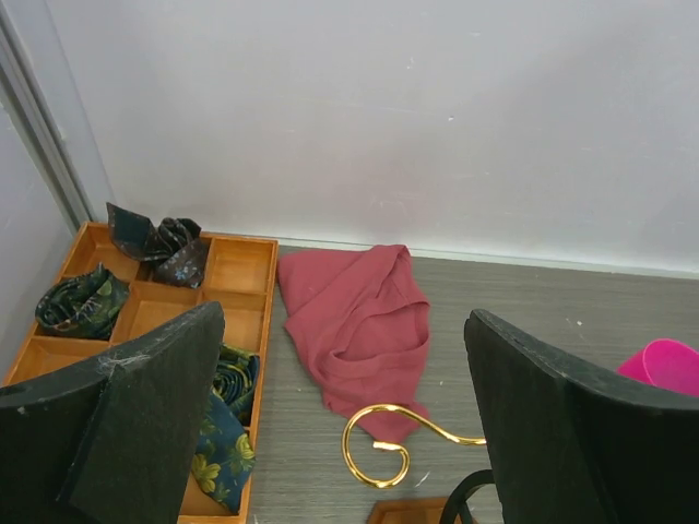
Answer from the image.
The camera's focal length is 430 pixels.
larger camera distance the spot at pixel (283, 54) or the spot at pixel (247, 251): the spot at pixel (247, 251)
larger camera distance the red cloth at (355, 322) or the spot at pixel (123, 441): the red cloth at (355, 322)
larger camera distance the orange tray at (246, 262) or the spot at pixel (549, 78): the orange tray at (246, 262)
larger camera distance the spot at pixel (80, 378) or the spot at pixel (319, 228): the spot at pixel (319, 228)
